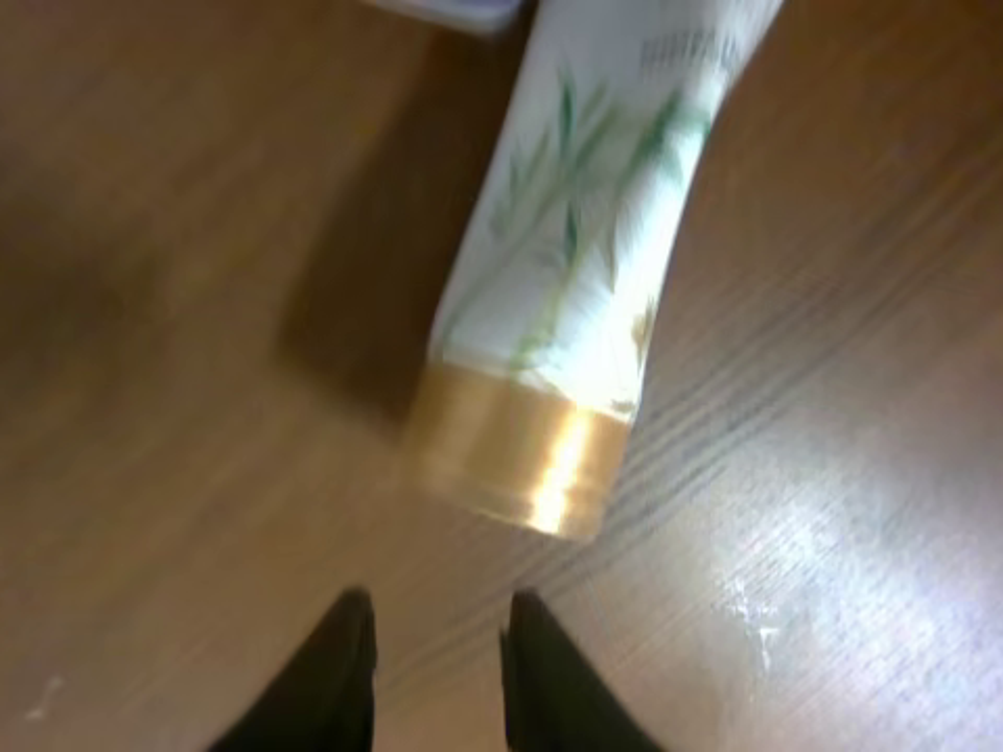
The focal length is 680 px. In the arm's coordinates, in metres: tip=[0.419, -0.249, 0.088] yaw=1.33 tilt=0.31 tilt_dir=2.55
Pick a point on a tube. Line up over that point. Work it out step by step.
Tube: pixel (523, 410)
Going straight down, the gripper lands at: (400, 453)
Gap right in the picture ≈ 0.023 m
Gap up in the picture ≈ 0.021 m
Picture right, in the arm's axes = (cos(yaw), sin(yaw)) = (cos(1.33), sin(1.33)) = (0.238, 0.971)
Picture up, in the arm's axes = (-sin(yaw), cos(yaw)) = (-0.971, 0.238)
Move = gap right × picture right + gap up × picture up = 0.023 × (0.238, 0.971) + 0.021 × (-0.971, 0.238) = (-0.015, 0.027) m
Target = tip + move = (0.419, -0.249) + (-0.015, 0.027) = (0.404, -0.222) m
Length of the move = √((-0.015)² + 0.027²) = 0.031 m
Lined up before moving (within 0.02 m)? 0.031 ≥ 0.02, so no
